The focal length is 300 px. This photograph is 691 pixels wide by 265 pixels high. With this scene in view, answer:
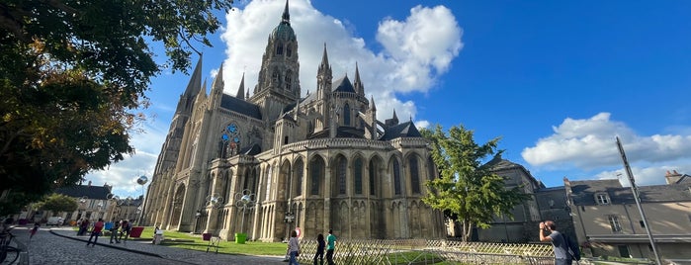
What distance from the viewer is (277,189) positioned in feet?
99.1

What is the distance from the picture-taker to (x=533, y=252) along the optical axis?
652 inches

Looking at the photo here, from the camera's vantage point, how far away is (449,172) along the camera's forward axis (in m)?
24.2

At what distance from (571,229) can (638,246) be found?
17.4 ft

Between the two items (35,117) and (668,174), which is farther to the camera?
(668,174)

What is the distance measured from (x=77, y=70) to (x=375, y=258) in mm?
12849

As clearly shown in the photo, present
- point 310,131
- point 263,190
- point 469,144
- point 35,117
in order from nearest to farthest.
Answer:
point 35,117 < point 469,144 < point 263,190 < point 310,131

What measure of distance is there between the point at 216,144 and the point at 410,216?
29251mm

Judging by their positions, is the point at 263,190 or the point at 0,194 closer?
the point at 0,194

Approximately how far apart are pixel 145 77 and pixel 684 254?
4030 cm

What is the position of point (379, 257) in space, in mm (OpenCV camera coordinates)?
(1339, 4981, 11852)

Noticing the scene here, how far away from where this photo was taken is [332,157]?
29594 mm

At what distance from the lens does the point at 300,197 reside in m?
29.0

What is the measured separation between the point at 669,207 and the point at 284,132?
37.6 meters

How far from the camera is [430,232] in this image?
2662cm

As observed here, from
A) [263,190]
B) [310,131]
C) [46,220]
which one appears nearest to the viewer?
[263,190]

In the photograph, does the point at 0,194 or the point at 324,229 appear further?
the point at 324,229

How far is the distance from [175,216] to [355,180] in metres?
28.2

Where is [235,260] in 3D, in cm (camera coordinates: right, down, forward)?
(-443, 517, 1202)

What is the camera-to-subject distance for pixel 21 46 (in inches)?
352

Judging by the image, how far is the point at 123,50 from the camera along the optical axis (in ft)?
29.2

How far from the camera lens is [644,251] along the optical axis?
2658cm

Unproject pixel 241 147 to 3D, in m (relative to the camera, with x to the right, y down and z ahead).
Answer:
(-15.43, 2.28, 44.22)
